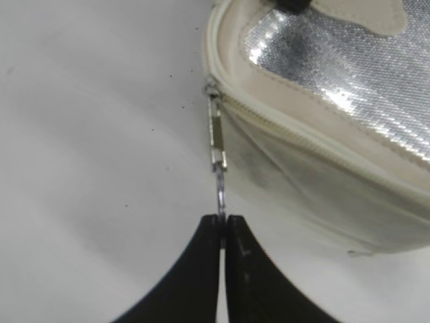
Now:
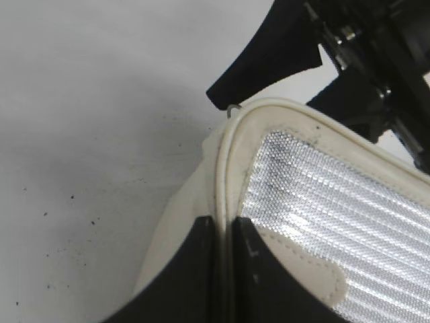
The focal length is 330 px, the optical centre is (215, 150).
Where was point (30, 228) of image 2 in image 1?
[168, 43]
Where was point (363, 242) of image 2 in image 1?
out of view
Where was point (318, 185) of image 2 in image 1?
out of view
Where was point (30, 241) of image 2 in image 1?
[166, 51]
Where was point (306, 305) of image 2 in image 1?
on the gripper
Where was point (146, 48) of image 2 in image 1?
out of view
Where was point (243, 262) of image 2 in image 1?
on the gripper
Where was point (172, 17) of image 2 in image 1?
out of view
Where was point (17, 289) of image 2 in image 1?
[154, 76]
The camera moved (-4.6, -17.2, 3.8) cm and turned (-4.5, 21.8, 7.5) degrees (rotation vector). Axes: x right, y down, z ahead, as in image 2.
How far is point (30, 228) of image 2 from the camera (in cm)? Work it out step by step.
Same point in image 1: (168, 43)
Lens distortion: small
With the camera's turn undone = (168, 43) rotated by (4.5, -21.8, -7.5) degrees = (2, 12)
Shift in y = 12 − 228 = -216 px
Pixels from centre = 12 − 150 = -138 px
Depth = (focal length × move down − pixels from centre × move ahead) / shift = (330 × (-17.2) − (-138) × 3.8) / (-216) = (-5676 − (-524.4)) / (-216) = -5151.6 / (-216) = 23.9 cm
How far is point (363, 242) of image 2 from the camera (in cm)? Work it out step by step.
Same point in image 1: out of view, so can't triangulate
Depth ≈ 15.6 cm
